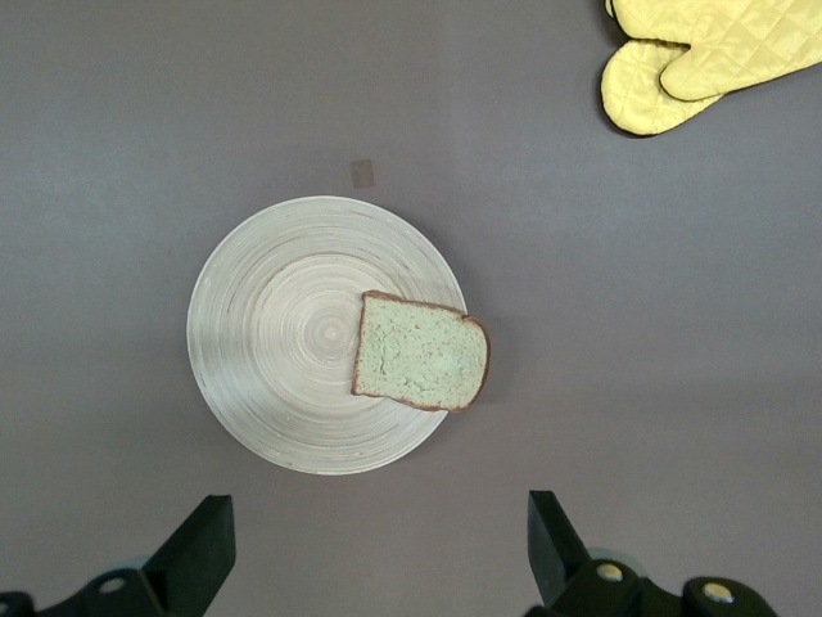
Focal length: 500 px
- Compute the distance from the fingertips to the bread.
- About 35.6 cm straight-line.
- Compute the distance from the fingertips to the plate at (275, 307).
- About 42.2 cm straight-line.
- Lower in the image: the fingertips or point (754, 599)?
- In the image, point (754, 599) appears lower than the fingertips.
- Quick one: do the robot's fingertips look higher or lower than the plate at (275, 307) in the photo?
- In the photo, the robot's fingertips appear lower than the plate at (275, 307).
